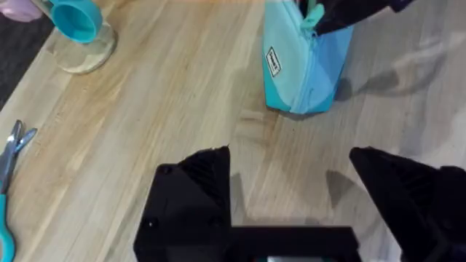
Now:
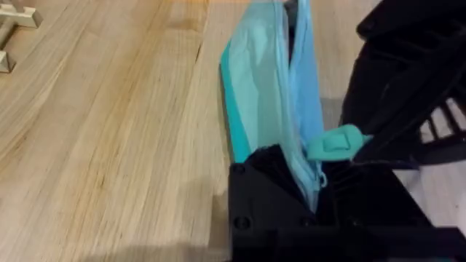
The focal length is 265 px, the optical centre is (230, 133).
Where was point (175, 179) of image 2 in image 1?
[230, 68]
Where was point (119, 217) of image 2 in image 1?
[194, 86]
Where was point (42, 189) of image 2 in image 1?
[155, 67]
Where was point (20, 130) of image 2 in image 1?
[146, 34]
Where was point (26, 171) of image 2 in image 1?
[148, 56]
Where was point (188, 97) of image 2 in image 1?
[248, 16]
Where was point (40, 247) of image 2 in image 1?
[153, 96]
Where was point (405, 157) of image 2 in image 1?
[335, 18]
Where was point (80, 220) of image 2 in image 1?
[173, 85]
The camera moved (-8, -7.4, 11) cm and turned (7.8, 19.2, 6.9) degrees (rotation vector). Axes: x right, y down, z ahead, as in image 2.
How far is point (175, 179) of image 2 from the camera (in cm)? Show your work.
In image 1: (230, 68)
Lens distortion: small
Corrected for the turn = (230, 68) rotated by (-7.8, -19.2, -6.9) degrees = (133, 109)
Shift in y = 109 - 179 = -70 px
Pixels from centre = 109 - 133 = -24 px
Depth = (focal length × move down - pixels from centre × move ahead) / shift = (265 × (-7.4) - (-24) × 11) / (-70) = (-1961 - (-264)) / (-70) = -1697 / (-70) = 24.2 cm
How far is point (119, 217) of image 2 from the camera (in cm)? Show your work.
In image 1: (194, 86)
Lens distortion: small
Corrected for the turn = (194, 86) rotated by (-7.8, -19.2, -6.9) degrees = (93, 130)
Shift in y = 130 - 217 = -87 px
Pixels from centre = 130 - 133 = -3 px
Depth = (focal length × move down - pixels from centre × move ahead) / shift = (265 × (-7.4) - (-3) × 11) / (-87) = (-1961 - (-33)) / (-87) = -1928 / (-87) = 22.2 cm
